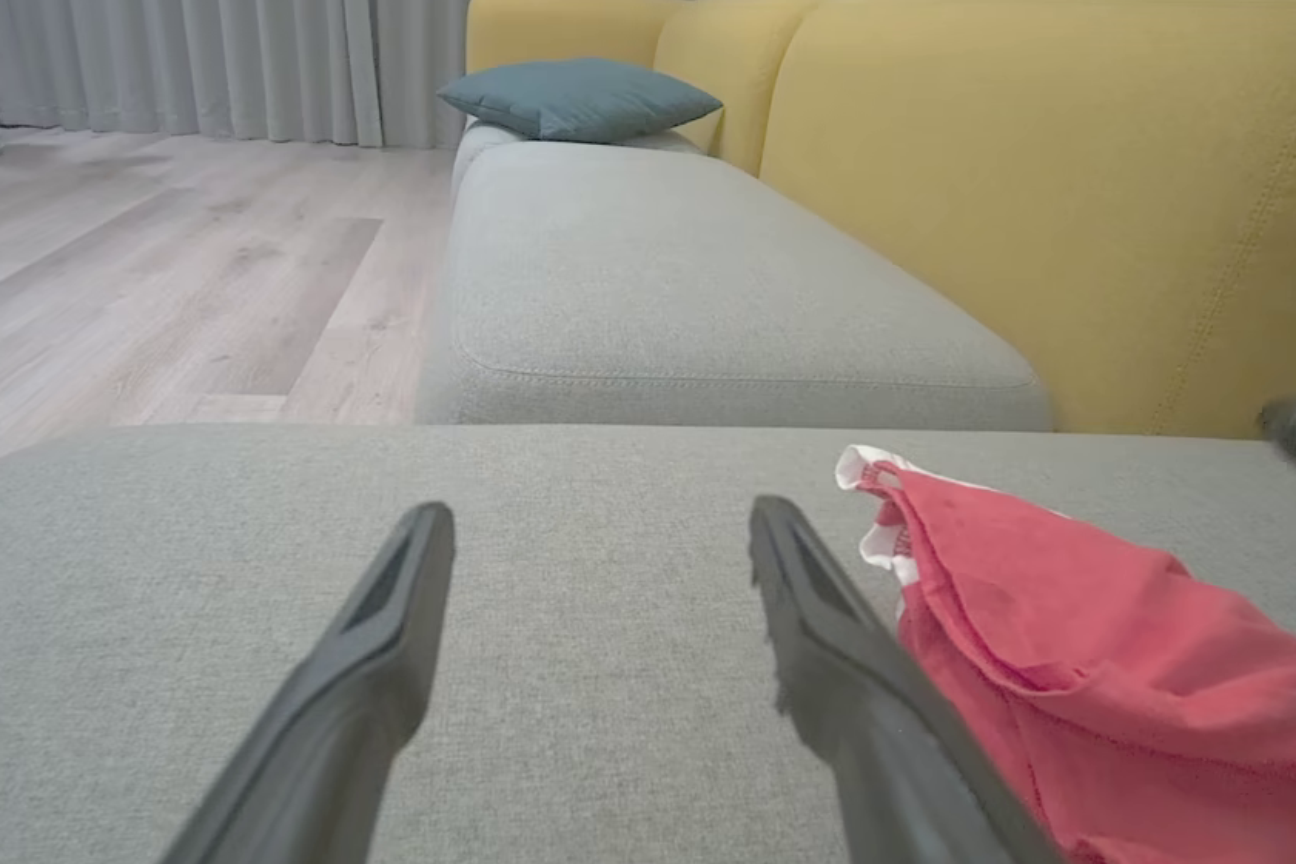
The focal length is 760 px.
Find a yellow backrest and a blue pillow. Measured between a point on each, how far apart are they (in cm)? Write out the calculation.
Yellow backrest: pixel (1208, 173), depth ≈ 56.9 cm
Blue pillow: pixel (558, 99), depth ≈ 155.7 cm
Offset across the image ≈ 76.4 cm
Depth offset = 155.7 - 56.9 = 98.8 cm
Straight-line distance = sqrt(offset across the image^2 + depth offset^2) = sqrt(76.4^2 + 98.8^2) = 124.9 cm
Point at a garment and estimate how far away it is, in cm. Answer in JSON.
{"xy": [1250, 792], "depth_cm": 16.7}
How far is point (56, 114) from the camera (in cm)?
321.7
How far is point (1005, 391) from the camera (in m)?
0.661
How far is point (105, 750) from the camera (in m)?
0.222
